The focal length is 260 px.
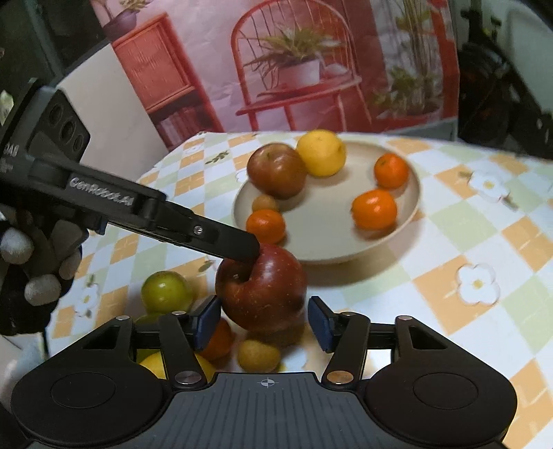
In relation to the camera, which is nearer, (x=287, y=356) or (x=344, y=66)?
(x=287, y=356)

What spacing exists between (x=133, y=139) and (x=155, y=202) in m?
1.20

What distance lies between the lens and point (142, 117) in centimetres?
99.4

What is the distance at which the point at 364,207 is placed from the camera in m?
0.20

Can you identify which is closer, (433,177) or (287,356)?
(287,356)

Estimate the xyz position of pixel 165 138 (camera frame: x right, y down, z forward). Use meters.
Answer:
(-0.346, -0.356, 0.796)

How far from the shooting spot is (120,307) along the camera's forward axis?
26.2cm

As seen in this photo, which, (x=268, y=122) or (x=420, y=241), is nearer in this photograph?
(x=420, y=241)

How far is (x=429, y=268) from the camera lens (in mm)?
175

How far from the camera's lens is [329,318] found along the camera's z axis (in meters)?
0.10

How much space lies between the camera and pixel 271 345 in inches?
6.32

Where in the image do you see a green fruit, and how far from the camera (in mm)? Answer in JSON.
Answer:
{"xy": [166, 292], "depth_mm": 203}

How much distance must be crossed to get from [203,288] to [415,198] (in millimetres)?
216

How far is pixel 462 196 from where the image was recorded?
21.0cm

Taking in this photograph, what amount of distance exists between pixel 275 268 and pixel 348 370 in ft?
0.28

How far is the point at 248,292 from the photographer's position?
0.445 feet

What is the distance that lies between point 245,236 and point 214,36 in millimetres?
779

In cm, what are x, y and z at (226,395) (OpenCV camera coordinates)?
(-0.9, 3.5, 5.0)
